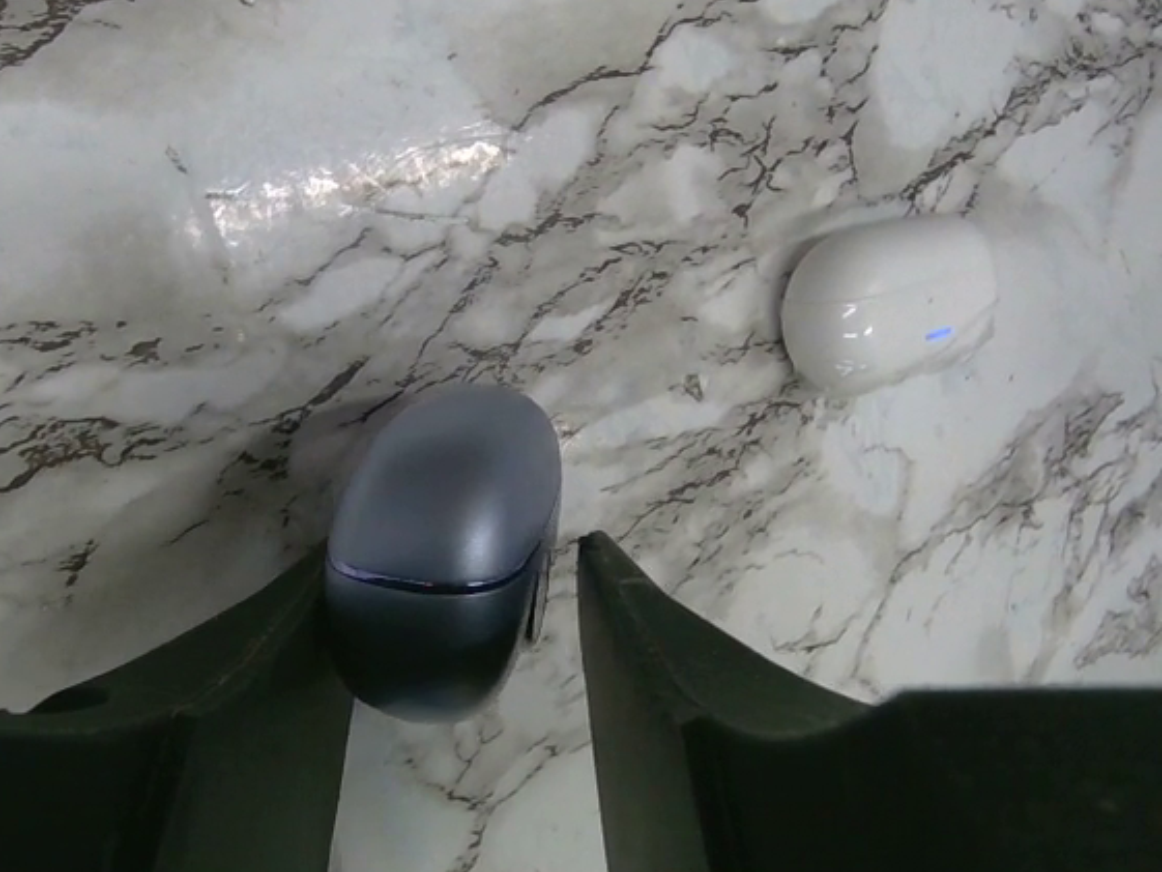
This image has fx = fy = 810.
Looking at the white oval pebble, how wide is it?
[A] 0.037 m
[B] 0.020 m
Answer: [A]
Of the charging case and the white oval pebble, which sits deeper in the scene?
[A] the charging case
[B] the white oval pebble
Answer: [B]
